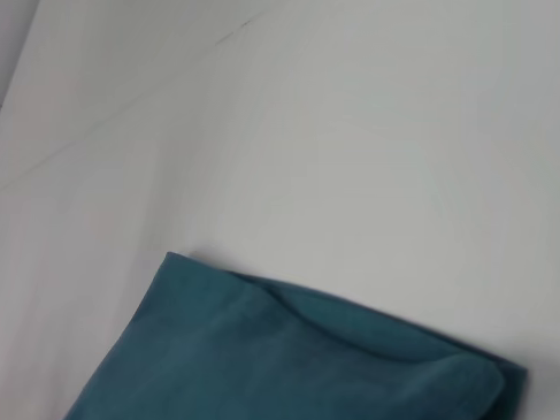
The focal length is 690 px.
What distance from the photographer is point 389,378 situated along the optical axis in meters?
0.279

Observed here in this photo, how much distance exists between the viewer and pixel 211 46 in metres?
0.569

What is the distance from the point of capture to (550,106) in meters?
0.291

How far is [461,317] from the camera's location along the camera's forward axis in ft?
0.922

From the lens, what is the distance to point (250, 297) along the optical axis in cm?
37.6

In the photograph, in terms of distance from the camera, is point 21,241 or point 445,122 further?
point 21,241

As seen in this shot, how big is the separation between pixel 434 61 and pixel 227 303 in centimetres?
17.0

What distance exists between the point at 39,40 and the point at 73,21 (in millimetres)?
123

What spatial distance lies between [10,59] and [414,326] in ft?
3.138

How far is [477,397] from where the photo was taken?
0.818ft

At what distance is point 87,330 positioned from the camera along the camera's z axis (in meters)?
0.524

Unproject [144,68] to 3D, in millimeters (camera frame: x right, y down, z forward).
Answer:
(-129, -135, 662)

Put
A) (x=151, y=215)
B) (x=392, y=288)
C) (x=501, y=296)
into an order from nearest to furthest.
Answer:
1. (x=501, y=296)
2. (x=392, y=288)
3. (x=151, y=215)

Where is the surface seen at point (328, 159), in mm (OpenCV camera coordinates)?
(27, -28, 390)

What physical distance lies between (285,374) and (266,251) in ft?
0.348

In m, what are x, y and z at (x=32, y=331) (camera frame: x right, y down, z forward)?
(-0.211, 0.104, 0.601)

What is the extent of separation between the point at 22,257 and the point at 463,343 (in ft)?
1.764

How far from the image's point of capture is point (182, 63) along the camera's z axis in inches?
23.59

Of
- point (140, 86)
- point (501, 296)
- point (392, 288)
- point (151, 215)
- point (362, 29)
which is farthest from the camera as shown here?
point (140, 86)

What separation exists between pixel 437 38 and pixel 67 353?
35.7cm

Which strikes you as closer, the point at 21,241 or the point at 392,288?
the point at 392,288

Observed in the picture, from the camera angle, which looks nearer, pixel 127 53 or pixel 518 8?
pixel 518 8

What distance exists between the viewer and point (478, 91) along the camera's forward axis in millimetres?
324
